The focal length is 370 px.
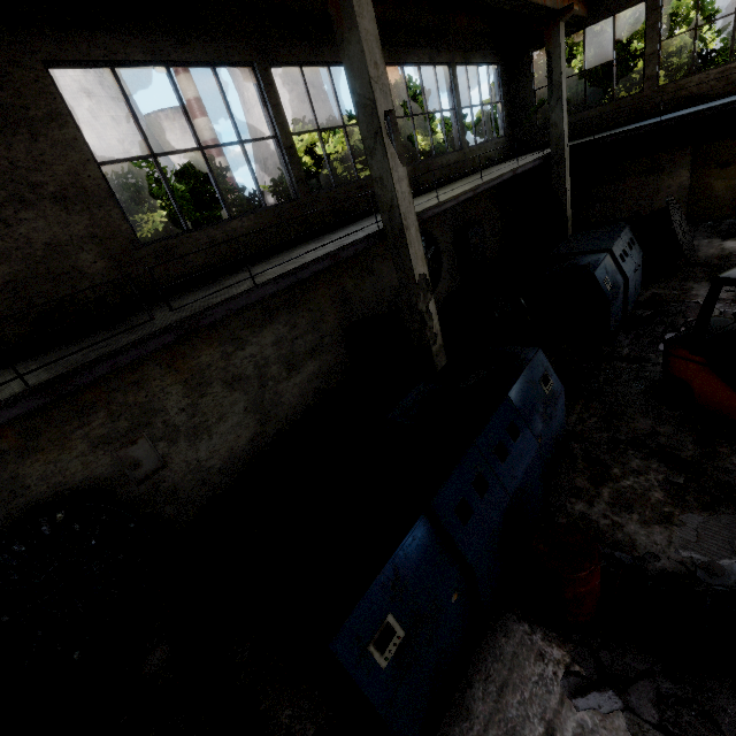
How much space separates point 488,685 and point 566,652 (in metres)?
0.90

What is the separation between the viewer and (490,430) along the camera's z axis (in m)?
4.66

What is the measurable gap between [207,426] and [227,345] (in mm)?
1683

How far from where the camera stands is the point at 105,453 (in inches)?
244

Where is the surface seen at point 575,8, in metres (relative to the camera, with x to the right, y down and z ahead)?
(6.24, -10.81, 11.07)

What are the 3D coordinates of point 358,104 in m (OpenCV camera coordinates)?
(-0.16, -4.36, 6.09)

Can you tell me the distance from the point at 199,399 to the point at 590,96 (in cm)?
2067

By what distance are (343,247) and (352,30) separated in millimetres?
3130

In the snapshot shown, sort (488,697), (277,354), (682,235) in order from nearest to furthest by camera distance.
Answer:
(488,697), (277,354), (682,235)

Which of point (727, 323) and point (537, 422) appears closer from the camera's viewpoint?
point (537, 422)

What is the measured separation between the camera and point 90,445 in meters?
6.04

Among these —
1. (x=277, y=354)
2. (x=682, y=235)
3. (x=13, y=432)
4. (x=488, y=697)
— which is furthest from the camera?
(x=682, y=235)

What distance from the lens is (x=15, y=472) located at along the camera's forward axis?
5402 millimetres

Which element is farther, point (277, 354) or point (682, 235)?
point (682, 235)

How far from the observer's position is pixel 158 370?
6684 mm

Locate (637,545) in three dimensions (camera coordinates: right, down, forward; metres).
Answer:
(3.40, 2.24, 4.64)

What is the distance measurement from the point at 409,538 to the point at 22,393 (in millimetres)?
4002

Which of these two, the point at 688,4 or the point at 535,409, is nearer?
the point at 535,409

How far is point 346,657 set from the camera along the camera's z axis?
302 cm

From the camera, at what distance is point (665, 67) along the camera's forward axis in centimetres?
2734

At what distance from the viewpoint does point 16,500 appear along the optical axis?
5.45 metres

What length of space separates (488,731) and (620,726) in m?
1.18

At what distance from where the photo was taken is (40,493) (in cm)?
564
